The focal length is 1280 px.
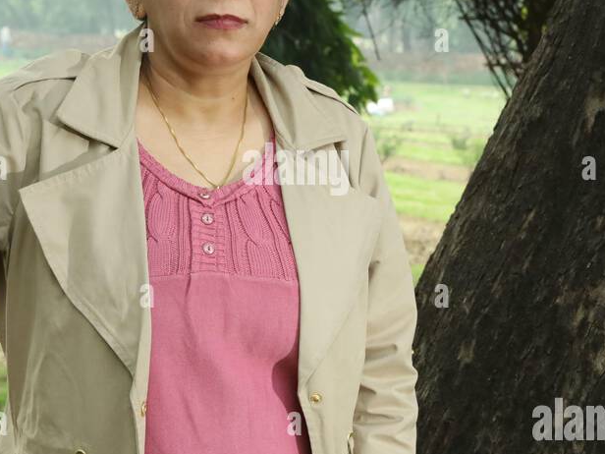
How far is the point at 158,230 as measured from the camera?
6.02ft

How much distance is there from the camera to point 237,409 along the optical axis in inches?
71.0

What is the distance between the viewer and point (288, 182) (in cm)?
193

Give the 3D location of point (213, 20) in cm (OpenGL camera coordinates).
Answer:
(-13, 31, -190)

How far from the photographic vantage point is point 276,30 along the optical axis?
7.65 metres

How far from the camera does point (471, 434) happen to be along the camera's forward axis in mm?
2928

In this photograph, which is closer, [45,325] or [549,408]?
[45,325]

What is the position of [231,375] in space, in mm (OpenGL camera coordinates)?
(-100, -208, -1796)

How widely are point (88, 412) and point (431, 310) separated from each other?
148cm

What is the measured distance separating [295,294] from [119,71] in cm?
44

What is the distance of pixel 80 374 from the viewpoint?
5.87 ft

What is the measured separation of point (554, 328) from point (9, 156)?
4.71ft

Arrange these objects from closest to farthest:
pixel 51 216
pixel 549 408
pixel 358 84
pixel 51 216 < pixel 549 408 < pixel 358 84

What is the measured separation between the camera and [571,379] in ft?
9.06

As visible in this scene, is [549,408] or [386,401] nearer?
[386,401]

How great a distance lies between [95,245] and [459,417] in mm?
1409

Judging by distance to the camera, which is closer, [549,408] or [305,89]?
[305,89]

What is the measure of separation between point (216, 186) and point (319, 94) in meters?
0.28

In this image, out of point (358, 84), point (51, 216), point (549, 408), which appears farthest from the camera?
point (358, 84)

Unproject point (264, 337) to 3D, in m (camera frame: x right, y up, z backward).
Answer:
(-0.05, -0.16, -1.82)

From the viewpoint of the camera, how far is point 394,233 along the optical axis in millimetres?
2044

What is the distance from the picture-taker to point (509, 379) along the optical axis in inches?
113

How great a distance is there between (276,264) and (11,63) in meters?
19.6
